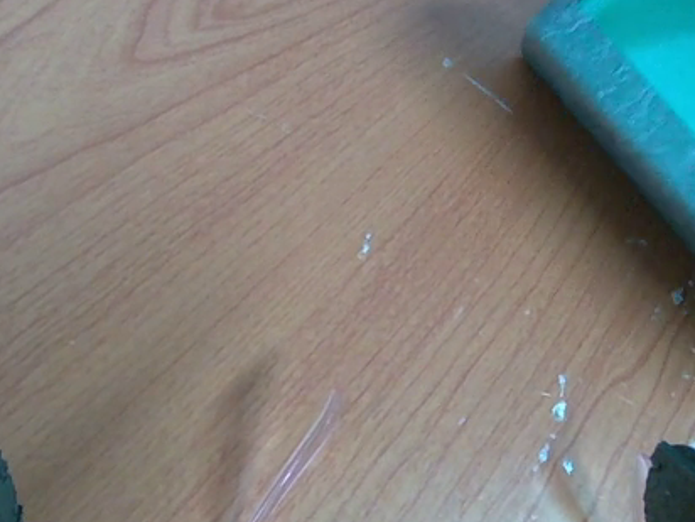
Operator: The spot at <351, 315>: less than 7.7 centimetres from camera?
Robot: No
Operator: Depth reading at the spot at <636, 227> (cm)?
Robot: 26.0 centimetres
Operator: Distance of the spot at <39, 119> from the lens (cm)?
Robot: 16.9 centimetres
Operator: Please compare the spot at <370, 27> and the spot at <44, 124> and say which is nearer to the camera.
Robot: The spot at <44, 124>
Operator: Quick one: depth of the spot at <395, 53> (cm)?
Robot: 23.8 centimetres
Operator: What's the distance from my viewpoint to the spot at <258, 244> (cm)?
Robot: 18.4 centimetres
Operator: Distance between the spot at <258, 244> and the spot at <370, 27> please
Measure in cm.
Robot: 10.1 centimetres
